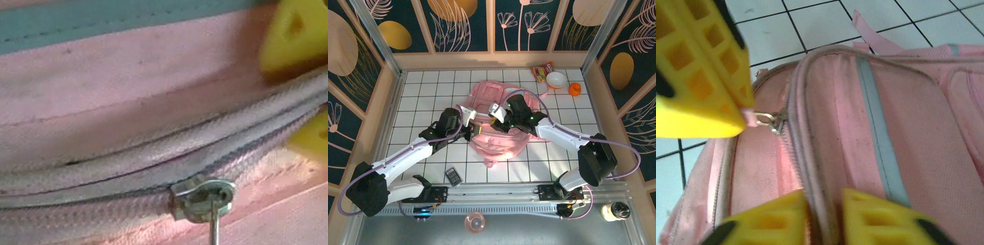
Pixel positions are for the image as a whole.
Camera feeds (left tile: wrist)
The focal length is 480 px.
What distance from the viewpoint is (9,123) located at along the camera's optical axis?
10.8cm

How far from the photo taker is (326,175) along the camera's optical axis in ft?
0.437

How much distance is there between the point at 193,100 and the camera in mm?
121

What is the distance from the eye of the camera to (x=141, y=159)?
100 millimetres

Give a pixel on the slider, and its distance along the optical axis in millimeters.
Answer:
(203, 198), 104 millimeters

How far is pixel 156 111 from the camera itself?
11.7cm

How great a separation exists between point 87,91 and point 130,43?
0.017m

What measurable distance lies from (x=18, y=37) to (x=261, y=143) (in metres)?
0.061

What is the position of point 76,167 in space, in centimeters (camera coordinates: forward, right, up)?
(9.6, -1.7, -0.9)

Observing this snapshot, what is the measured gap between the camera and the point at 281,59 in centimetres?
11.7

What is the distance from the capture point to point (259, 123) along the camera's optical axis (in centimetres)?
10.9

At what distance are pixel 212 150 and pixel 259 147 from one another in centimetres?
1.2

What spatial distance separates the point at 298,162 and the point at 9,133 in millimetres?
72

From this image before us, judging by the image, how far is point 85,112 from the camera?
11.4cm

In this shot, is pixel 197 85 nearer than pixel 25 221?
No

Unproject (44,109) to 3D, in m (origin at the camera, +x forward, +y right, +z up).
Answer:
(0.111, -0.027, 0.003)
